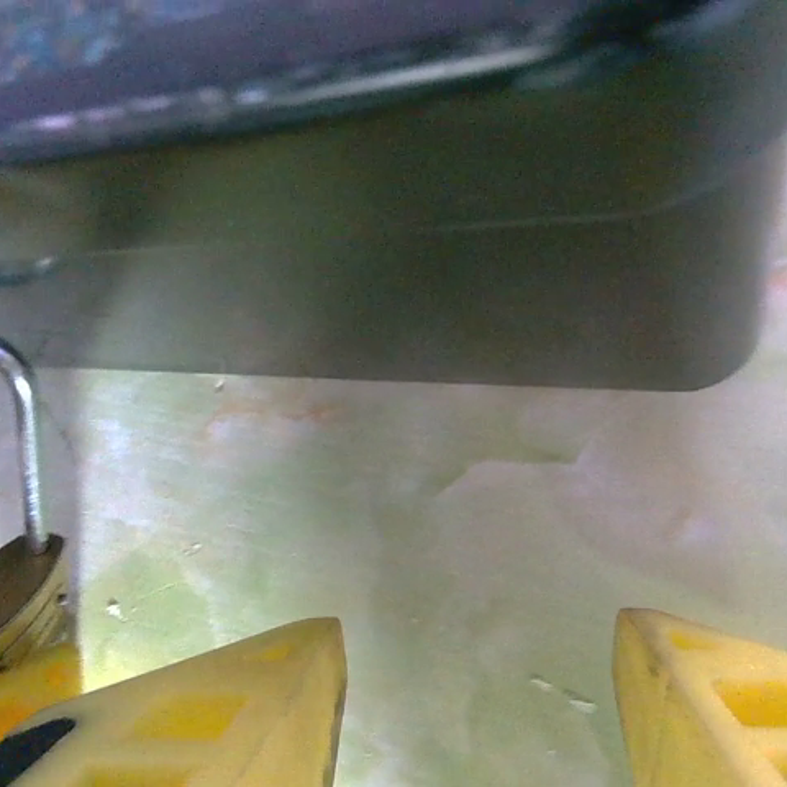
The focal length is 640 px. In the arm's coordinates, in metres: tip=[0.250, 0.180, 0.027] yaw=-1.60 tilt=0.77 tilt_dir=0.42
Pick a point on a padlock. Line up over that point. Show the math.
Padlock: pixel (4, 599)
Going straight down, the gripper lands at: (518, 631)
Gap right in the image ≈ -0.093 m
Gap up in the image ≈ 0.005 m
Image right, in the arm's axes = (cos(yaw), sin(yaw)) = (cos(-1.60), sin(-1.60)) = (-0.029, -1.000)
Image up, in the arm's axes = (-sin(yaw), cos(yaw)) = (1.000, -0.029)
Move = gap right × image right + gap up × image up = -0.093 × (-0.029, -1.000) + 0.005 × (1.000, -0.029) = (0.008, 0.093) m
Goal = tip + move = (0.250, 0.180) + (0.008, 0.093) = (0.258, 0.273) m
Distance to move = √(0.008² + 0.093²) = 0.093 m
Already lined up (within 0.02 m)? 0.093 ≥ 0.02, so no
